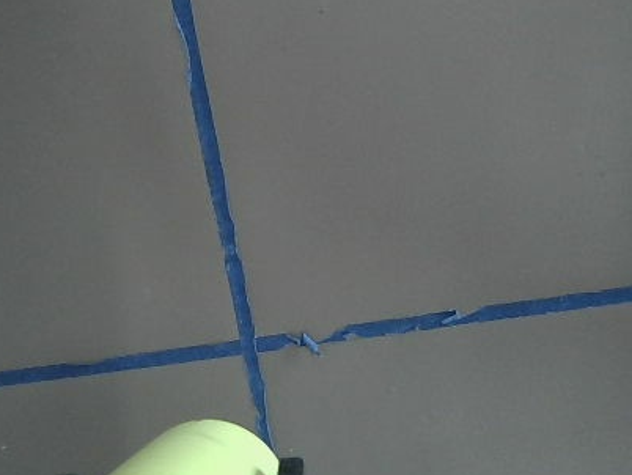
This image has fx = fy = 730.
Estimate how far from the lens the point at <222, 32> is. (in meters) 0.388 m
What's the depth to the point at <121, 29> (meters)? 0.387 m
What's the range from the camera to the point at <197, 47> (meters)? 0.391 m
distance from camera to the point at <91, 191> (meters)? 0.413 m
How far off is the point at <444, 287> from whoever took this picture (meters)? 0.430 m
